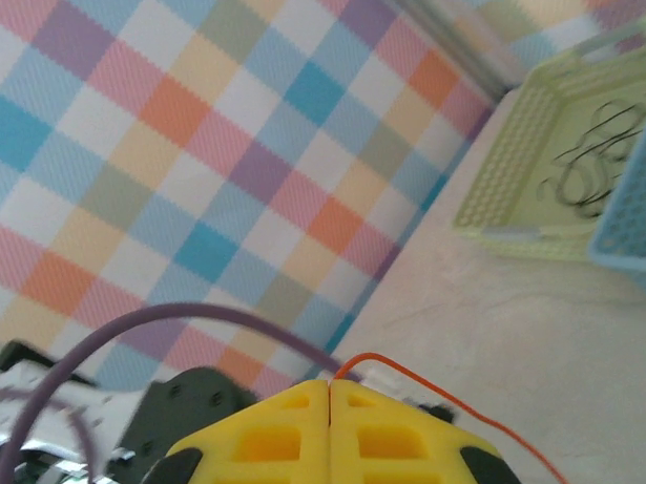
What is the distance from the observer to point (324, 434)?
67 millimetres

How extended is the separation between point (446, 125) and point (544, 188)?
326 mm

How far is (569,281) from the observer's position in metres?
0.452

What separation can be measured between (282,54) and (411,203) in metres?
0.374

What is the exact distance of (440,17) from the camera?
76.4 centimetres

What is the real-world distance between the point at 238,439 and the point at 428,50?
863 millimetres

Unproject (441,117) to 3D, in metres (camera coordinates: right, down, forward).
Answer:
(0.239, -0.251, 0.831)

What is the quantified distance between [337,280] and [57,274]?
494 mm

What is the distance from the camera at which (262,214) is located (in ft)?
2.489

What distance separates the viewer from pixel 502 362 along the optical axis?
46.4 cm

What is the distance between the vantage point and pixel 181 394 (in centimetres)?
20.3

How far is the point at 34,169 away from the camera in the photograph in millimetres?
644

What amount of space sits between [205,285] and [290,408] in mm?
708

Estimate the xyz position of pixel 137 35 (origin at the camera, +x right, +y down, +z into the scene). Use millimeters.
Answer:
(-295, -328, 653)

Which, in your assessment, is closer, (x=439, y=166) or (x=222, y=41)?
(x=222, y=41)

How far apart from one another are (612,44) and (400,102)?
35.7cm

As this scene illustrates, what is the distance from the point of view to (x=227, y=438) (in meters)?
0.066

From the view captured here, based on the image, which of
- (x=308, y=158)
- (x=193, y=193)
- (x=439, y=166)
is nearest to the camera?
(x=193, y=193)

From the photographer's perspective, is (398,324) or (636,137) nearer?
(636,137)

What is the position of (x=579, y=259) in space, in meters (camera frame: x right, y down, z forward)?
(0.282, 0.020, 0.450)

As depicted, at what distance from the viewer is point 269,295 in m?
0.790

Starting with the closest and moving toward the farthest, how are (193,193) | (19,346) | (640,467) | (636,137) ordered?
(640,467)
(19,346)
(636,137)
(193,193)
